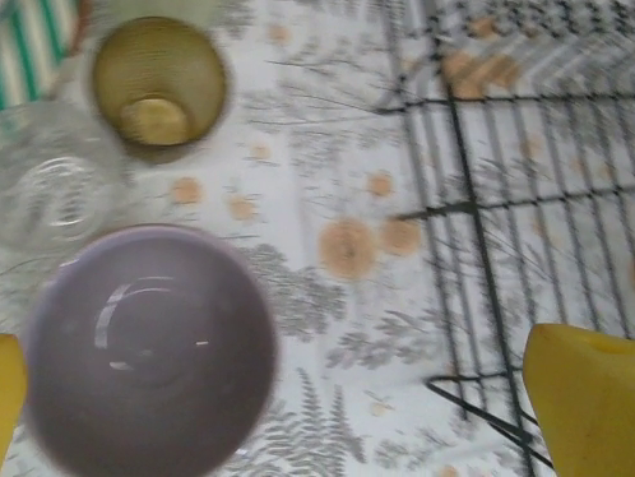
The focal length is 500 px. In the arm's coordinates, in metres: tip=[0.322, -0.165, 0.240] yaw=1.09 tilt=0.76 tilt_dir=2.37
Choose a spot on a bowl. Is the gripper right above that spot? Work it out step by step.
Bowl: at (151, 342)
Spot straight below the gripper: (181, 325)
Offset right in the image ≈ -0.016 m
Offset up in the image ≈ -0.008 m
Image right, in the arm's axes = (cos(yaw), sin(yaw)) = (cos(1.09), sin(1.09)) = (0.462, 0.887)
Image up, in the arm's axes = (-sin(yaw), cos(yaw)) = (-0.887, 0.462)
Move = offset right × image right + offset up × image up = -0.016 × (0.462, 0.887) + (-0.008) × (-0.887, 0.462) = (0.000, -0.018) m
Target = tip + move = (0.322, -0.165) + (0.000, -0.018) = (0.322, -0.183) m
Length of the move = √(0.000² + (-0.018)²) = 0.018 m
Lined up (within 0.02 m)? 0.018 < 0.02, so yes
